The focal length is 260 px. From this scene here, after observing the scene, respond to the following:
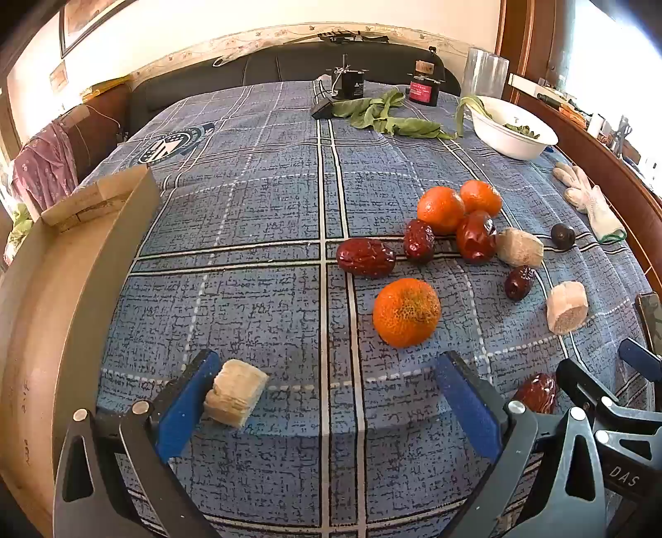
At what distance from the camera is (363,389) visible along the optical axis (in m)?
0.104

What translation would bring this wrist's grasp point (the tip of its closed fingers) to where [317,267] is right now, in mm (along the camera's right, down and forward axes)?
(-6, -41, 14)

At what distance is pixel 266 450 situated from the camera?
3.43 inches

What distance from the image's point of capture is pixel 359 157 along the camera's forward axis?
8.61 inches

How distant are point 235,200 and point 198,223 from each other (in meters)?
0.034

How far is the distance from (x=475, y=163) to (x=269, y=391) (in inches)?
11.32

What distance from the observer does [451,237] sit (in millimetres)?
159

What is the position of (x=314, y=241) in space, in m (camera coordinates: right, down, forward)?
(-0.009, -0.022, 0.156)

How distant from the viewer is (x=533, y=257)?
0.129 meters

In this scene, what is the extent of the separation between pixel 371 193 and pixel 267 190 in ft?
0.265

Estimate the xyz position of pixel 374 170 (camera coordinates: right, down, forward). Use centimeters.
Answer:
(3.9, -9.3, 20.4)

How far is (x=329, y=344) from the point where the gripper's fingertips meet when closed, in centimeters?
1.3

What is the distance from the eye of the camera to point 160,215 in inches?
7.06

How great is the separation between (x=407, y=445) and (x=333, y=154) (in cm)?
23.3

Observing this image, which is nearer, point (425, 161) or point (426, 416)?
point (426, 416)

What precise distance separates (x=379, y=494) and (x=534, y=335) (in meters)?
0.124

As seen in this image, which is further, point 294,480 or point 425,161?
point 425,161

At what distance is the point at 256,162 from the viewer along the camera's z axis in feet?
0.722

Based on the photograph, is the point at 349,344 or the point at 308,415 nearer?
the point at 308,415

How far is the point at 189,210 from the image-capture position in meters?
0.180

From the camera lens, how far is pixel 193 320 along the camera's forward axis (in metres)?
0.123

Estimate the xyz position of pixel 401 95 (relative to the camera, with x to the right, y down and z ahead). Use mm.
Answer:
(125, -313, 343)

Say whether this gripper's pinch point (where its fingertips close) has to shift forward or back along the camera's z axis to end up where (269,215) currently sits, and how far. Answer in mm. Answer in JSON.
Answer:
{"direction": "forward", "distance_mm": 41}

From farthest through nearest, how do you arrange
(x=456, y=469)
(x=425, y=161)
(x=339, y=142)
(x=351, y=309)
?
1. (x=339, y=142)
2. (x=425, y=161)
3. (x=351, y=309)
4. (x=456, y=469)

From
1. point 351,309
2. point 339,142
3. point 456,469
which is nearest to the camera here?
point 456,469

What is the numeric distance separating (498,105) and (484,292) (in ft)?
1.205

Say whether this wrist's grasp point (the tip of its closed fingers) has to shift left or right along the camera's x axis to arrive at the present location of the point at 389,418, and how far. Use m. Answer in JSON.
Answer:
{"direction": "right", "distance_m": 0.026}
